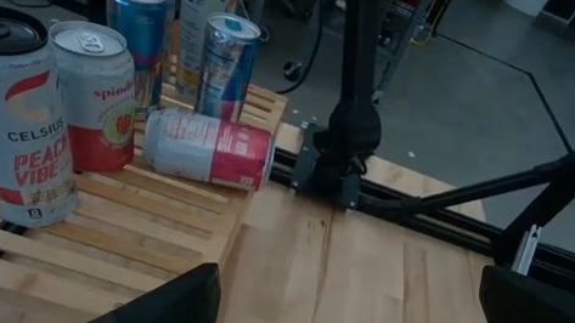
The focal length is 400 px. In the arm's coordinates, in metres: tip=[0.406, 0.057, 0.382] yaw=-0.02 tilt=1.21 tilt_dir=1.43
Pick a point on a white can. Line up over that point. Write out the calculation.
White can: at (193, 37)
Going straight down, the gripper lands: below the image
Error right in the image ≈ -0.132 m
Error up in the image ≈ 0.388 m
Image right, in the arm's axes = (cos(yaw), sin(yaw)) = (cos(-0.02), sin(-0.02)) = (1.000, -0.020)
Image up, in the arm's axes = (-sin(yaw), cos(yaw)) = (0.020, 1.000)
Move = error right * image right + error up * image up = -0.132 * (1.000, -0.020) + 0.388 * (0.020, 1.000) = (-0.124, 0.391) m
New position = tip + move = (0.406, 0.057) + (-0.124, 0.391) = (0.282, 0.448) m
Length of the move = sqrt((-0.124)^2 + 0.391^2) = 0.410 m
Already lined up (within 0.02 m)? 0.410 >= 0.02, so no
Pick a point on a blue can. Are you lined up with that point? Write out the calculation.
Blue can: at (231, 39)
Going straight down, the gripper lands: below the image
Error right in the image ≈ -0.084 m
Error up in the image ≈ 0.325 m
Image right, in the arm's axes = (cos(yaw), sin(yaw)) = (cos(-0.02), sin(-0.02)) = (1.000, -0.020)
Image up, in the arm's axes = (-sin(yaw), cos(yaw)) = (0.020, 1.000)
Move = error right * image right + error up * image up = -0.084 * (1.000, -0.020) + 0.325 * (0.020, 1.000) = (-0.077, 0.327) m
New position = tip + move = (0.406, 0.057) + (-0.077, 0.327) = (0.329, 0.384) m
Length of the move = sqrt((-0.077)^2 + 0.327^2) = 0.336 m
Lined up (within 0.02 m)? 0.336 >= 0.02, so no
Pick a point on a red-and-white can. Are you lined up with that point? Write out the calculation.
Red-and-white can: at (96, 67)
Going straight down, the gripper lands: below the image
Error right in the image ≈ -0.172 m
Error up in the image ≈ 0.241 m
Image right, in the arm's axes = (cos(yaw), sin(yaw)) = (cos(-0.02), sin(-0.02)) = (1.000, -0.020)
Image up, in the arm's axes = (-sin(yaw), cos(yaw)) = (0.020, 1.000)
Move = error right * image right + error up * image up = -0.172 * (1.000, -0.020) + 0.241 * (0.020, 1.000) = (-0.167, 0.244) m
New position = tip + move = (0.406, 0.057) + (-0.167, 0.244) = (0.239, 0.301) m
Length of the move = sqrt((-0.167)^2 + 0.244^2) = 0.296 m
Lined up (within 0.02 m)? 0.296 >= 0.02, so no
